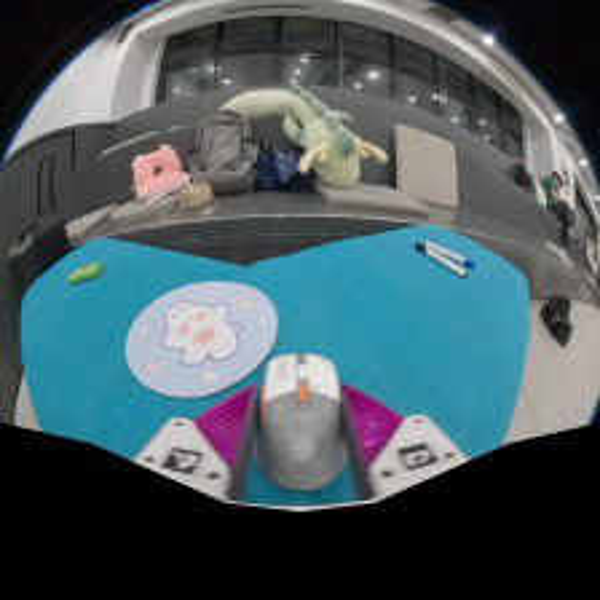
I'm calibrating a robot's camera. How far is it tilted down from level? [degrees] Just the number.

36

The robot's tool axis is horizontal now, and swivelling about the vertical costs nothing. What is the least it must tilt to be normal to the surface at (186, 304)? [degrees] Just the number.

90

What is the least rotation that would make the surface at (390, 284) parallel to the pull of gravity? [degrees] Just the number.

90

